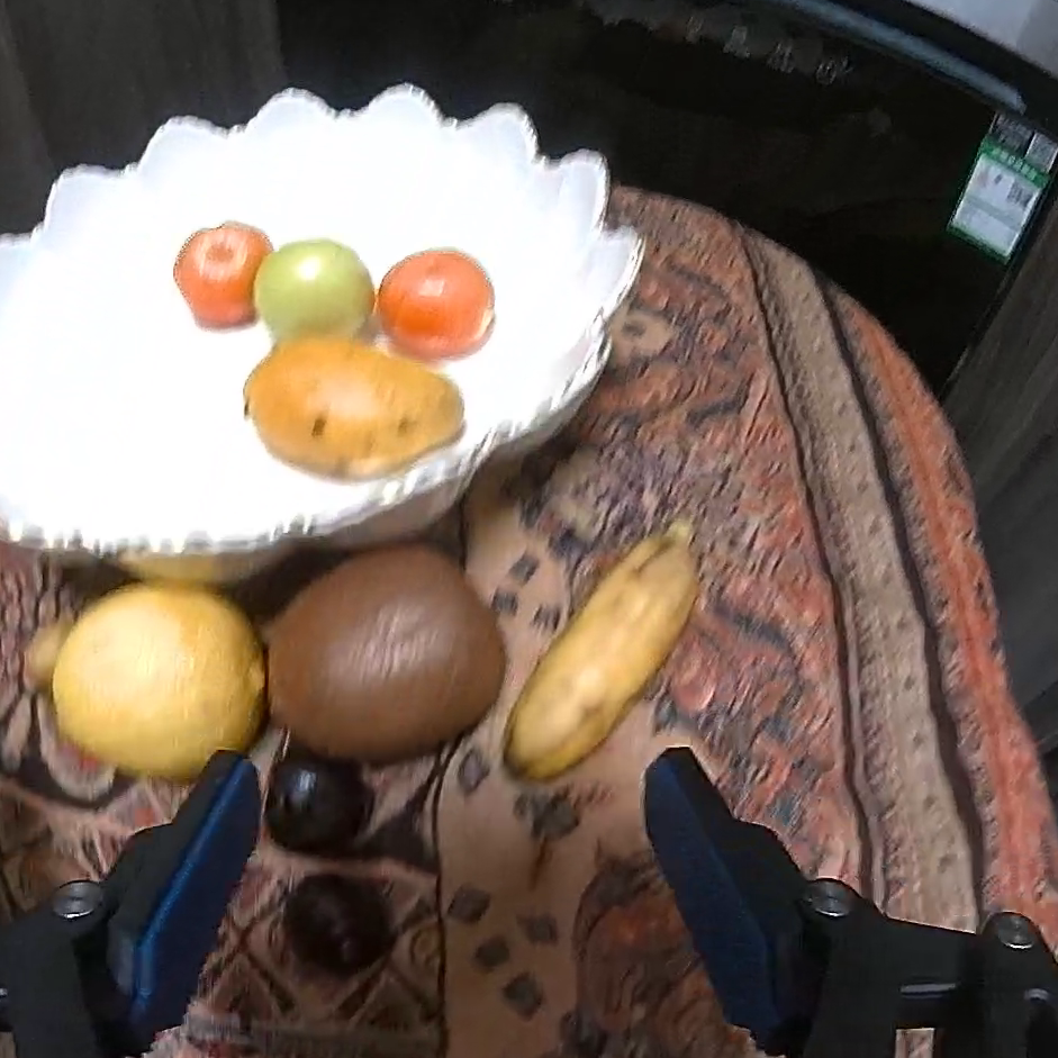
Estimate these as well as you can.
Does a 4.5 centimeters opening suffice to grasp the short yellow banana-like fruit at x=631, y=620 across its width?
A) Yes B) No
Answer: A) Yes
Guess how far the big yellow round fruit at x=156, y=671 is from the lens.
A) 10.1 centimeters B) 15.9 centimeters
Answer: B) 15.9 centimeters
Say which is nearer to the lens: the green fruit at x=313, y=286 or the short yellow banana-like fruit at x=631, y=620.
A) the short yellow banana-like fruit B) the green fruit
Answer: A) the short yellow banana-like fruit
